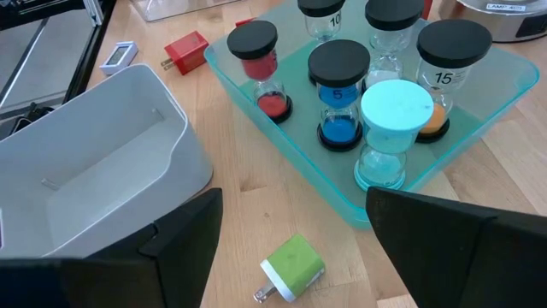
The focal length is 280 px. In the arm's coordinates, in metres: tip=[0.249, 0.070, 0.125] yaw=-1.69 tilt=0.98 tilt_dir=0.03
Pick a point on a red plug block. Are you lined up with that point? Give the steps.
Red plug block: at (185, 50)
Spot straight below the gripper: (321, 265)
Offset right in the image ≈ -0.162 m
Offset up in the image ≈ 0.292 m
Image right, in the arm's axes = (cos(yaw), sin(yaw)) = (cos(-1.69), sin(-1.69)) = (-0.119, -0.993)
Image up, in the arm's axes = (-sin(yaw), cos(yaw)) = (0.993, -0.119)
Move = offset right · image right + offset up · image up = -0.162 · (-0.119, -0.993) + 0.292 · (0.993, -0.119) = (0.309, 0.126) m
Goal = tip + move = (0.249, 0.070) + (0.309, 0.126) = (0.558, 0.196) m
Length of the move = √(0.309² + 0.126²) = 0.334 m
Lined up (within 0.02 m)? 0.334 ≥ 0.02, so no
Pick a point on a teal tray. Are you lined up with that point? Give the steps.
Teal tray: at (504, 76)
Spot straight below the gripper: (321, 265)
Offset right in the image ≈ 0.167 m
Offset up in the image ≈ 0.136 m
Image right, in the arm's axes = (cos(yaw), sin(yaw)) = (cos(-1.69), sin(-1.69)) = (-0.119, -0.993)
Image up, in the arm's axes = (-sin(yaw), cos(yaw)) = (0.993, -0.119)
Move = offset right · image right + offset up · image up = 0.167 · (-0.119, -0.993) + 0.136 · (0.993, -0.119) = (0.115, -0.182) m
Goal = tip + move = (0.249, 0.070) + (0.115, -0.182) = (0.364, -0.112) m
Length of the move = √(0.115² + (-0.182)²) = 0.215 m
Lined up (within 0.02 m)? 0.215 ≥ 0.02, so no
